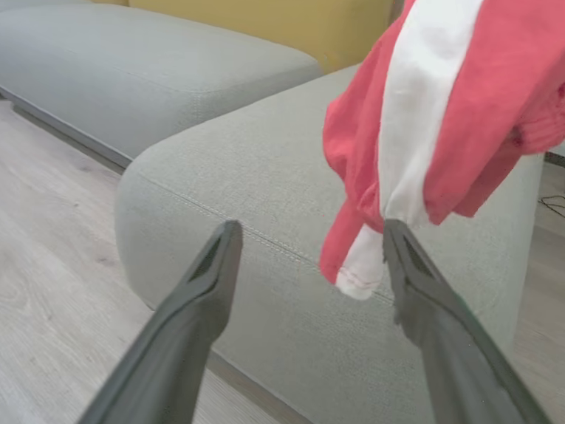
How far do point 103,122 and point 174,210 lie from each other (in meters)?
0.678

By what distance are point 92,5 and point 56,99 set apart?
1.788ft

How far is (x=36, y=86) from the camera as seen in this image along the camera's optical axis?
119.6cm

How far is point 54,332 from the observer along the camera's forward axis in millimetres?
701

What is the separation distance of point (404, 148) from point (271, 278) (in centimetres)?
29.3

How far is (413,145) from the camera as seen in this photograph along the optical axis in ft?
0.465

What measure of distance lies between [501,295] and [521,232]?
5.14 inches

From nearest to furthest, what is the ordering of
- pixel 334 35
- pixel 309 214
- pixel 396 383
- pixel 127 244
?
1. pixel 396 383
2. pixel 309 214
3. pixel 127 244
4. pixel 334 35

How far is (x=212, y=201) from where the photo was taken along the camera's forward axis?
465 millimetres

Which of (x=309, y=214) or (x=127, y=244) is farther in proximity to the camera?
(x=127, y=244)

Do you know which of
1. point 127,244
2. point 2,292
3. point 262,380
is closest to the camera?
point 262,380

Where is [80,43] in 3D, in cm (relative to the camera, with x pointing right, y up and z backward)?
(-56.1, 46.9, -102.4)

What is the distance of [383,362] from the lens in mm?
369

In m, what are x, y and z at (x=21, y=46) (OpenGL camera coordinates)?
(-0.821, 0.520, -1.165)

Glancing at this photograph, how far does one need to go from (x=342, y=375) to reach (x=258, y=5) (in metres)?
1.259

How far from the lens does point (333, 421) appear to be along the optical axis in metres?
0.445

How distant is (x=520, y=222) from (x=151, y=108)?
792 millimetres

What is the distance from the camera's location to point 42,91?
3.881 ft

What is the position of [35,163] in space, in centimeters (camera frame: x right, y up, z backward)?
(-75.1, 14.9, -116.0)

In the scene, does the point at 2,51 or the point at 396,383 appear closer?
the point at 396,383

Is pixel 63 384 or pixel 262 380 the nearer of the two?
pixel 262 380

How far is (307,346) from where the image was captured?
41.2 centimetres

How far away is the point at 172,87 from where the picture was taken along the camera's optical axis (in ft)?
2.749
